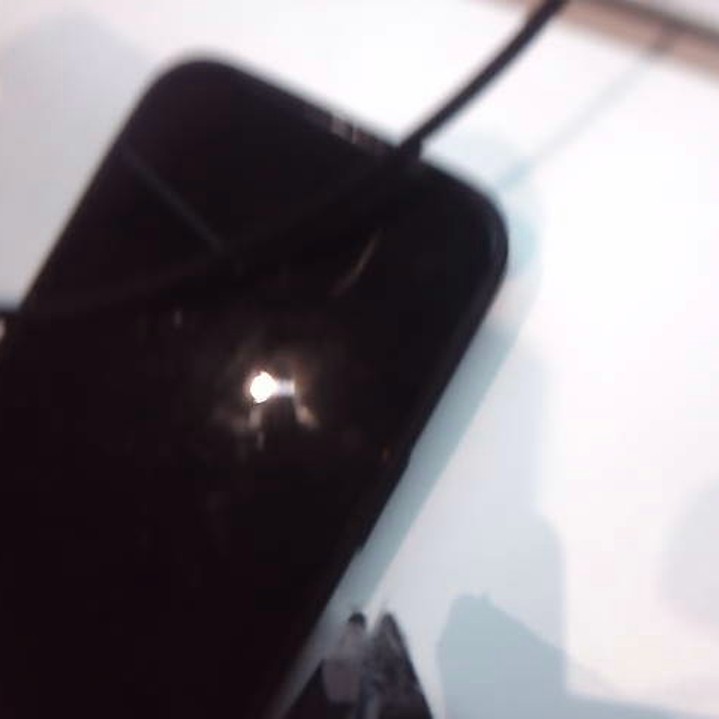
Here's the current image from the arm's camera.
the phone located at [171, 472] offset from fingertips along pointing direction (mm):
35
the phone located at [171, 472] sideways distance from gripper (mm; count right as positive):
-41
